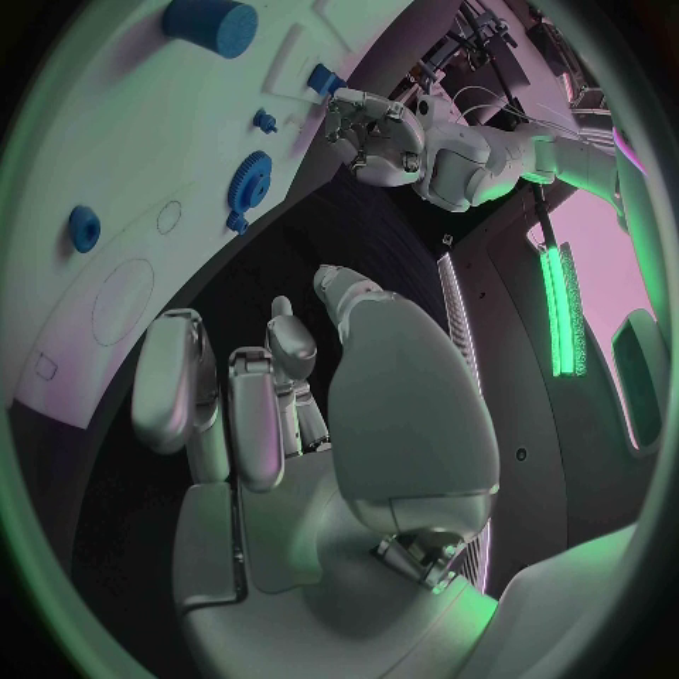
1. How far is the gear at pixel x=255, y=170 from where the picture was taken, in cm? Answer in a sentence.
Measured from the camera, the gear at pixel x=255, y=170 is 15.6 cm away.
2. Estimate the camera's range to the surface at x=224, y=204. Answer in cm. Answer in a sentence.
The depth of the surface at x=224, y=204 is 16.3 cm.
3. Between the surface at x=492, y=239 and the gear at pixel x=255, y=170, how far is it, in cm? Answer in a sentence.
The distance of the gear at pixel x=255, y=170 from the surface at x=492, y=239 is about 267.3 cm.
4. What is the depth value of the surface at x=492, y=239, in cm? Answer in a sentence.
The distance between the lens and the surface at x=492, y=239 is 172.3 cm.
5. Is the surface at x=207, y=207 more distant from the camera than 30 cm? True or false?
false
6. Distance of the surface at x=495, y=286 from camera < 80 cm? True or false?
false
